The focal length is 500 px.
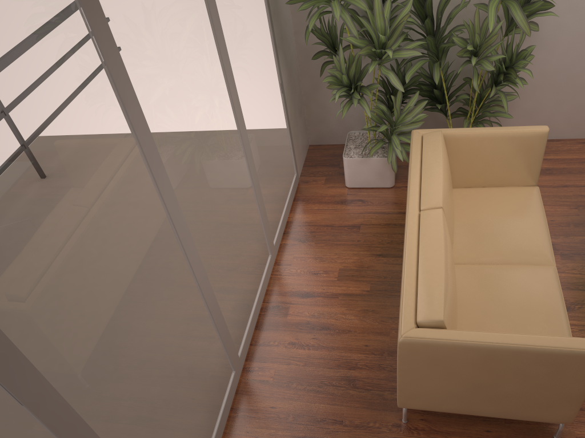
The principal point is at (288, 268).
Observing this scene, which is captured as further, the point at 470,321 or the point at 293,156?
the point at 293,156

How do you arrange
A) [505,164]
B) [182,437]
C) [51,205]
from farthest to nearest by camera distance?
[505,164], [182,437], [51,205]

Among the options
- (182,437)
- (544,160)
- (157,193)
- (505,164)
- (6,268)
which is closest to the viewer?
(6,268)

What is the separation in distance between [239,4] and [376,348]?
2248 millimetres

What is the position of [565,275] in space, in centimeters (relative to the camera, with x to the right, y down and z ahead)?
(186, 5, 339)

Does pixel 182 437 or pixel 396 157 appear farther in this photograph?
pixel 396 157

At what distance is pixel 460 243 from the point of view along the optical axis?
319 cm

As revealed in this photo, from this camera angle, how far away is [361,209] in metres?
4.19

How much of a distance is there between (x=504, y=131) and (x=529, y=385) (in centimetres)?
174

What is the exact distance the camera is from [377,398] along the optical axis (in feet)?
9.73

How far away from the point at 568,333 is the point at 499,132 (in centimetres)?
140

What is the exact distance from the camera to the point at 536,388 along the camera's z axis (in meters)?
2.34

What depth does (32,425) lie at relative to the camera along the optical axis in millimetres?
1469

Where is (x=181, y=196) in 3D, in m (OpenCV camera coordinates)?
(-0.50, -0.33, 2.33)

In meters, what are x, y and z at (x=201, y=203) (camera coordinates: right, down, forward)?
(-0.44, -0.32, 2.56)

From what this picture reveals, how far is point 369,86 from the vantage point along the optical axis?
3705 mm

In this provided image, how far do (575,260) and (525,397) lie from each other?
1.50m

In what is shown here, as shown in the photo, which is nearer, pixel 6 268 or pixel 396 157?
pixel 6 268

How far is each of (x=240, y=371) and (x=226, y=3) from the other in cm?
216

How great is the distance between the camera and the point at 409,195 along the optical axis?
2.97m

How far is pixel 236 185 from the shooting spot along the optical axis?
119 inches

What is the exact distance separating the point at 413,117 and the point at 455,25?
2.85 feet

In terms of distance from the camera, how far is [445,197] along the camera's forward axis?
2892 mm
